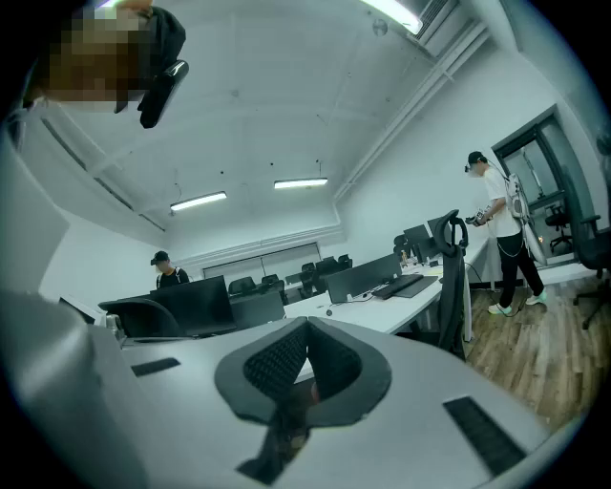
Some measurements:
Pixel (292, 180) sits deeper in the scene than pixel (408, 252), by 1.8 feet.
Between pixel (252, 222) and pixel (409, 202), the one that comes first in depth is pixel (409, 202).
Of pixel (240, 184) and pixel (333, 177), nearest the camera position is pixel (240, 184).
From where the picture was taken, pixel (291, 303) is about 11.4 feet away.
Pixel (291, 303) and pixel (292, 180) sit about 9.4 feet from each other.
